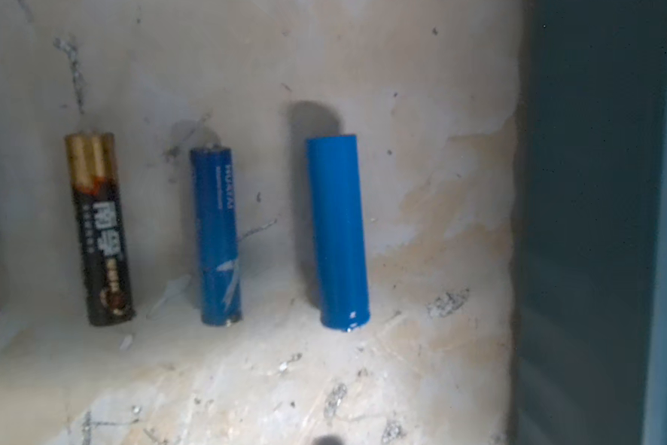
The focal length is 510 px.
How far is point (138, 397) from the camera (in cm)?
13.3
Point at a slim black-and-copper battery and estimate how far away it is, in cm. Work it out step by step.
Location: (87, 147)
Edges: (88, 133), (111, 324)
Apparent size = sqrt((111 - 88)**2 + (324 - 133)**2) = 192 px
Real size ~ 4.2 cm
Depth = focal length * real size / apparent size = 510 * 4.2 / 192 = 11.2 cm
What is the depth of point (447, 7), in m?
0.145
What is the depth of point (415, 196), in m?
0.150
